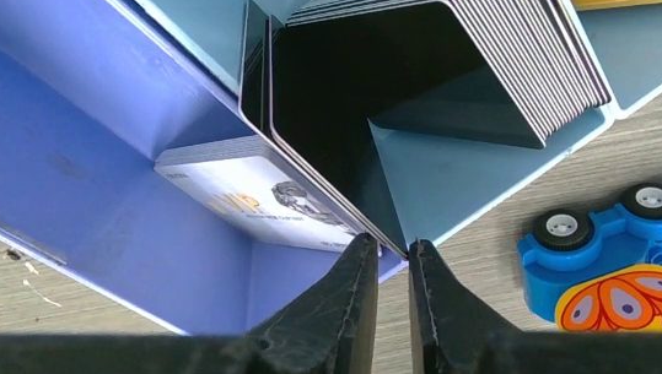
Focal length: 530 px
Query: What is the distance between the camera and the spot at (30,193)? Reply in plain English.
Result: The camera sees the spot at (30,193) at a depth of 16.5 centimetres.
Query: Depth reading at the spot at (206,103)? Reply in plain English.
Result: The estimated depth of the spot at (206,103) from the camera is 20.8 centimetres.
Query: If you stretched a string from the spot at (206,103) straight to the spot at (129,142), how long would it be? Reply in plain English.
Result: The distance separating the spot at (206,103) and the spot at (129,142) is roughly 3.4 centimetres.
